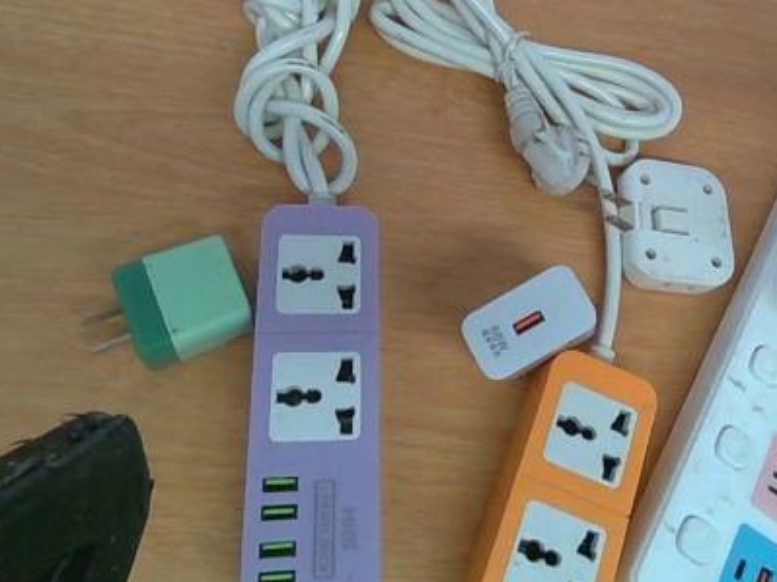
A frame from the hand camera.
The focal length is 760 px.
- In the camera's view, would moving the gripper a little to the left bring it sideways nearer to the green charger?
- yes
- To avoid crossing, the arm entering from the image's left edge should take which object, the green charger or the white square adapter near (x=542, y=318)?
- the green charger
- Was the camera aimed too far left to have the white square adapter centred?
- yes
